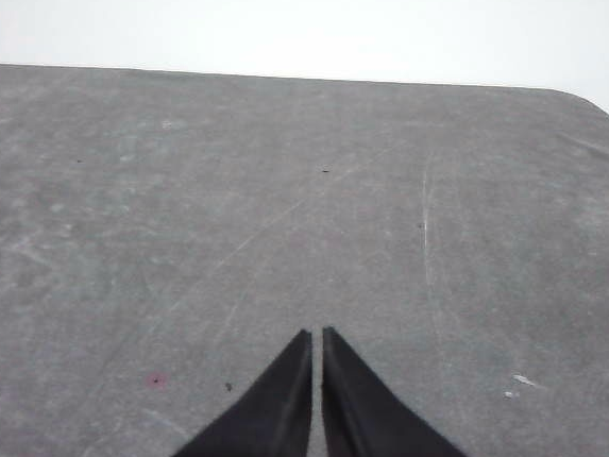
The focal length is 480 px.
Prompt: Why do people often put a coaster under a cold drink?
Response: It keeps moisture from the glass from leaving a ring on the furniture.

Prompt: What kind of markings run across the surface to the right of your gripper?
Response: Thin, pale scratch-like lines

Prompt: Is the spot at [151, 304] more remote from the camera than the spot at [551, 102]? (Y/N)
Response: N

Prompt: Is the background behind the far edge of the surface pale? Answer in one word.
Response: Yes

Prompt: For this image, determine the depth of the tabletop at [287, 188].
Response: 42.3cm

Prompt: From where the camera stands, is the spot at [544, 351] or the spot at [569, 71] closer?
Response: The spot at [544, 351]

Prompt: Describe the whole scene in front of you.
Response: A broad grey surface fills most of the view, with nothing resting on it apart from a few tiny specks and marks. Beyond its far edge is a plain white background. Dark gripper fingers reach in from the bottom of the view, slightly blurred.

